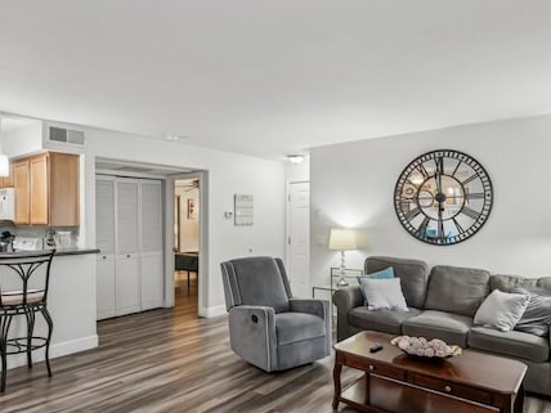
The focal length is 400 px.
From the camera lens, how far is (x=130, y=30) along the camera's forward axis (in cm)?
224

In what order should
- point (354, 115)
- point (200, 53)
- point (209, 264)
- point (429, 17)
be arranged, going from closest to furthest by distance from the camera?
point (429, 17) < point (200, 53) < point (354, 115) < point (209, 264)

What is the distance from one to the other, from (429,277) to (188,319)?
3273 mm

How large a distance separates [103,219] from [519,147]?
17.1 feet

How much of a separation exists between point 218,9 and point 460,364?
2.56 m

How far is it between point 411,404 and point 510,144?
9.23ft

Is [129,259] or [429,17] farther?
[129,259]

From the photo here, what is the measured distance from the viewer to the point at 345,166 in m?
5.39

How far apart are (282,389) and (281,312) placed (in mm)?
1000

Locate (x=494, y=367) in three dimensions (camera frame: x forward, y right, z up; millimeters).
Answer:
(2510, 1413, -1036)

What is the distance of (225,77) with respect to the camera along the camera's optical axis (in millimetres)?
2977

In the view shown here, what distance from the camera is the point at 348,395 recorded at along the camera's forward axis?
10.00ft

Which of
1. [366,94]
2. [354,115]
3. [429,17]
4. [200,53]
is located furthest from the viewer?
[354,115]

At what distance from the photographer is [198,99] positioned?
3491 millimetres

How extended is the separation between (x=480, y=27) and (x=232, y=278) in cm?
295

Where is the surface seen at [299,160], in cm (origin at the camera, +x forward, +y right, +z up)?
(619, 37, 71)

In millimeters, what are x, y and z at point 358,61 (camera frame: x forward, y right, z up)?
(2642, 545, 949)

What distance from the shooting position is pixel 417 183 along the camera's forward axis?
468cm

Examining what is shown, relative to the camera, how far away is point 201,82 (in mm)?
3087

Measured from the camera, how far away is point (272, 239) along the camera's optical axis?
6.66 metres

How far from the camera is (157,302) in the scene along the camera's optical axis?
6218 millimetres

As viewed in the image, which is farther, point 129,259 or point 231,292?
point 129,259

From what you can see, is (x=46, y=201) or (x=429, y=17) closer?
(x=429, y=17)
